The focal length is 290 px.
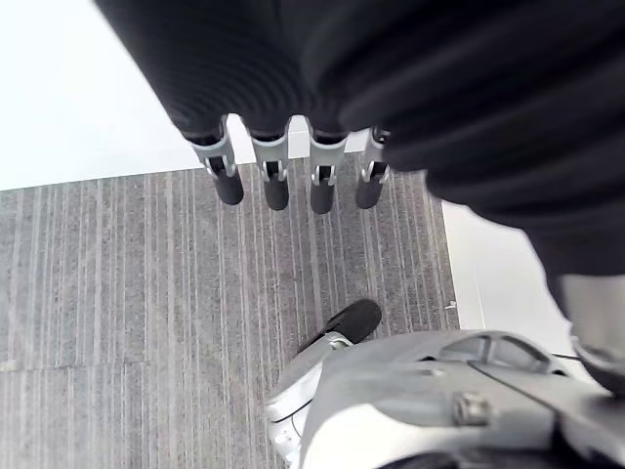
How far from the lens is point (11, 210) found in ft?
2.108

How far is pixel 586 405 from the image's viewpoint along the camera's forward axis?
107 millimetres

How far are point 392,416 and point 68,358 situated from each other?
75.6cm

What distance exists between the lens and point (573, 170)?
7.0 cm

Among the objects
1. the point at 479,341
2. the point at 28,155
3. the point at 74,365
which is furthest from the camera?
the point at 74,365

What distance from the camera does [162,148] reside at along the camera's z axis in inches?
21.24

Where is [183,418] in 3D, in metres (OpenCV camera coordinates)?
(-0.279, 0.352, 0.589)

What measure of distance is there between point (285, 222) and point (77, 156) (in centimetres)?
40.0

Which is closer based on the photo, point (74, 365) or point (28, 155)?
point (28, 155)

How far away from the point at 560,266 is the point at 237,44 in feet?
0.368

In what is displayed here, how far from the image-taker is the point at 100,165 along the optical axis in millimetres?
585

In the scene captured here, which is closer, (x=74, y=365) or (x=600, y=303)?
(x=600, y=303)

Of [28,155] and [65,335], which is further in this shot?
[65,335]

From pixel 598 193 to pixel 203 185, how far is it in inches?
26.06

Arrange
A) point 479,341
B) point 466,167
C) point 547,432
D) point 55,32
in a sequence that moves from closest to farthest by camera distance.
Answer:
point 466,167 < point 547,432 < point 479,341 < point 55,32

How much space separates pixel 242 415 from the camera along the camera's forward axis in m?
0.586

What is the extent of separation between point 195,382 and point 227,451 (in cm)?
14.7

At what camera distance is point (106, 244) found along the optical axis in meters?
0.629

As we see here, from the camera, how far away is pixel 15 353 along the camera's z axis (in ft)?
2.000

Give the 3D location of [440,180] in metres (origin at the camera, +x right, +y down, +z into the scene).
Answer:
(0.036, -0.019, 0.091)

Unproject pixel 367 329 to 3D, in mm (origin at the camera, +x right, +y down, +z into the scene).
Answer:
(86, 166, 563)

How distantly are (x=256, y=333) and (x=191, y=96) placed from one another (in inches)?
22.66

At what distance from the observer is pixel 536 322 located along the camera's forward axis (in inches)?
13.39
